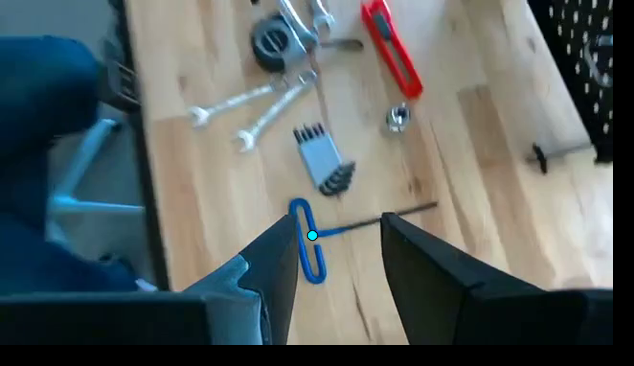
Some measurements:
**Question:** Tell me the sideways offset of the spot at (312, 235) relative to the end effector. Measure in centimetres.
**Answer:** left: 1.2

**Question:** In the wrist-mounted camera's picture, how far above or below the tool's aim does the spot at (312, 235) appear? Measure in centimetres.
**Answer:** down: 14.9

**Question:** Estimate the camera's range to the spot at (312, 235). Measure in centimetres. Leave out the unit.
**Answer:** 38.2

